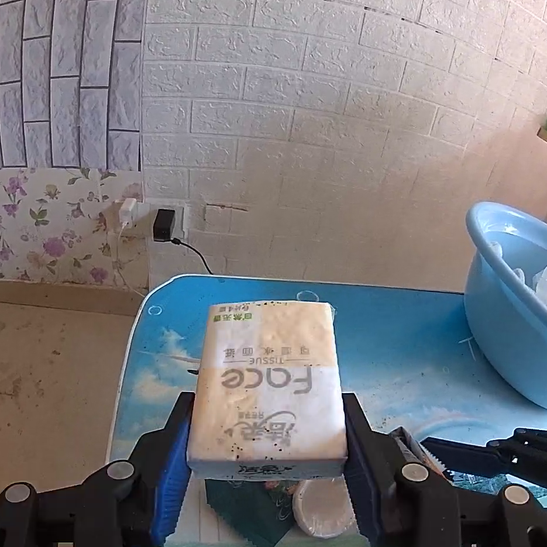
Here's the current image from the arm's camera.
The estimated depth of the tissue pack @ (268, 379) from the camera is 0.108 meters.
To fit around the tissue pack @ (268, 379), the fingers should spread 0.045 meters.
